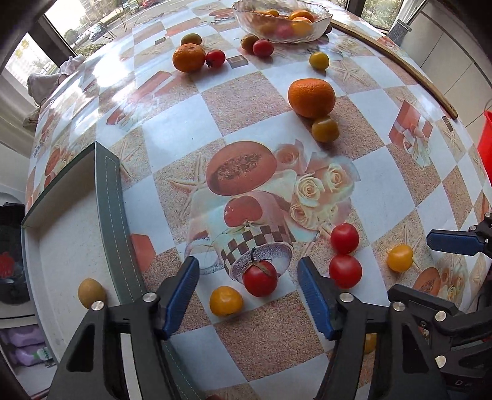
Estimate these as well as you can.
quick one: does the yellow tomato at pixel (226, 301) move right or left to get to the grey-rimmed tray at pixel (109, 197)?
left

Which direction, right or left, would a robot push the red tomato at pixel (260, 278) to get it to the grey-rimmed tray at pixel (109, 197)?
left

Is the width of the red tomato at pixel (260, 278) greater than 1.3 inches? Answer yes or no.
no

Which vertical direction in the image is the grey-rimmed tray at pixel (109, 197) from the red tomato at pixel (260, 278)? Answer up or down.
up

